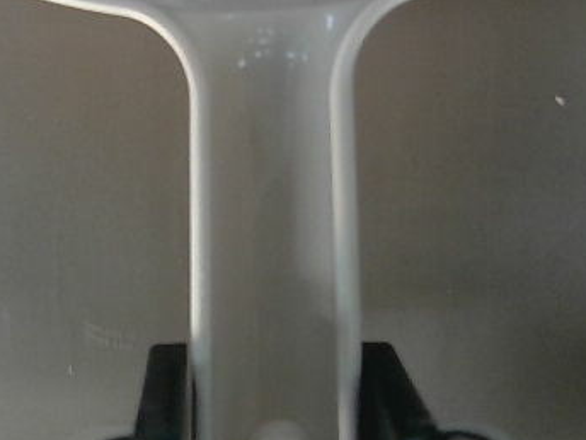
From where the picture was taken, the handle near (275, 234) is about 15 cm away.
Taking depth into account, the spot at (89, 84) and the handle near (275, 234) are 9 cm apart.
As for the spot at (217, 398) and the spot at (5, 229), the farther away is the spot at (5, 229).
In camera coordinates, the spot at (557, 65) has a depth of 22 cm.
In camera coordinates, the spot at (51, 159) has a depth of 22 cm.
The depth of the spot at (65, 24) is 22 cm.
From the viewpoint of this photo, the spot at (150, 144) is 22 cm away.
